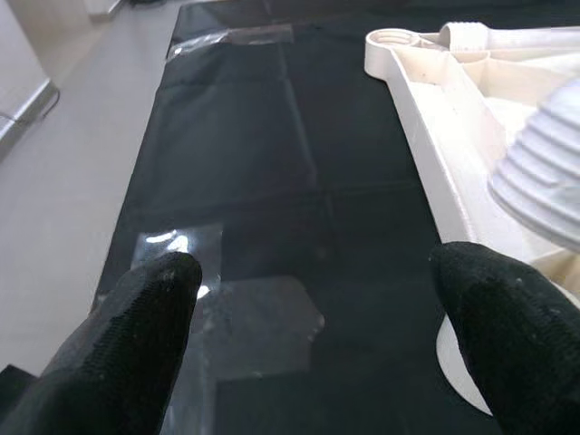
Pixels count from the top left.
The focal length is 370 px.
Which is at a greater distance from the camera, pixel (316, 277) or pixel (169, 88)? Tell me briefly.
I'd go with pixel (169, 88).
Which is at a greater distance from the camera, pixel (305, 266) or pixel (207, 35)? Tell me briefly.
I'd go with pixel (207, 35).
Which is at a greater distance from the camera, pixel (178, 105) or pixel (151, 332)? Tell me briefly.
I'd go with pixel (178, 105).
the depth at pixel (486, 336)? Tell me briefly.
It's 7.5 centimeters away.
